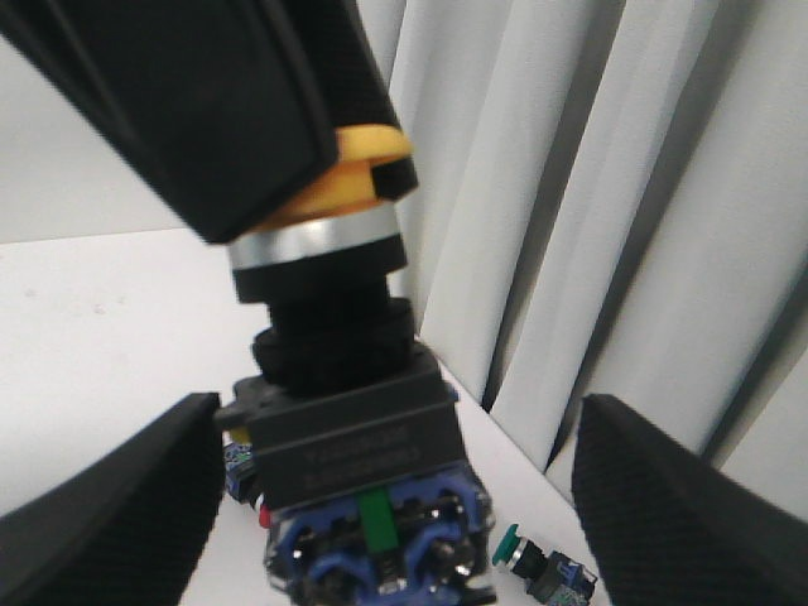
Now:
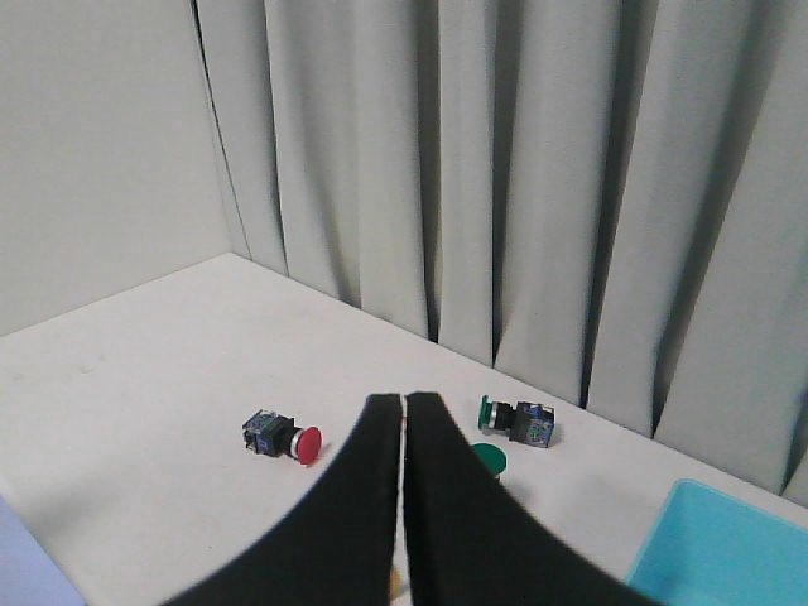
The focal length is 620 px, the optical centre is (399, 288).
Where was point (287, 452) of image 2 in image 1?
[252, 503]
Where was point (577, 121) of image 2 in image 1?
[771, 230]
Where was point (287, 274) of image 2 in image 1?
hidden
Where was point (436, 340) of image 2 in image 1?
[488, 409]
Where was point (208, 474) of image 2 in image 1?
hidden
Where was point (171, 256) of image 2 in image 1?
hidden
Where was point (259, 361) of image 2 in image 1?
hidden
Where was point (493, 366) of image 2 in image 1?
[544, 475]
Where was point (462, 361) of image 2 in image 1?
[510, 452]
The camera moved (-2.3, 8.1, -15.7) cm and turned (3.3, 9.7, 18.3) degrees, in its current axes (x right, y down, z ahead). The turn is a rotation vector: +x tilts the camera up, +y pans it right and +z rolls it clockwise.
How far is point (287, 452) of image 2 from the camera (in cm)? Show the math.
In image 1: (252, 503)
Lens distortion: small
Corrected for the turn = (252, 503) rotated by (-3.3, -9.7, -18.3) degrees = (221, 610)
Parallax in y = 610 − 452 = 158 px
Pixels from centre = 610 − 288 = 322 px
Depth = (focal length × move down − pixels from centre × move ahead) ÷ parallax = (620 × 8.1 − 322 × (-15.7)) ÷ 158 = (5022 − (-5055.4)) ÷ 158 = 10077.4 ÷ 158 = 63.8 cm
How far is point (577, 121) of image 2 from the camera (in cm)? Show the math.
In image 1: (771, 230)
Lens distortion: small
Corrected for the turn = (771, 230) rotated by (-3.3, -9.7, -18.3) degrees = (612, 180)
Parallax in y = 180 − 121 = 59 px
Pixels from centre = 180 − 288 = -108 px
Depth = (focal length × move down − pixels from centre × move ahead) ÷ parallax = (620 × 8.1 − (-108) × (-15.7)) ÷ 59 = (5022 − 1695.6) ÷ 59 = 3326.4 ÷ 59 = 56.4 cm
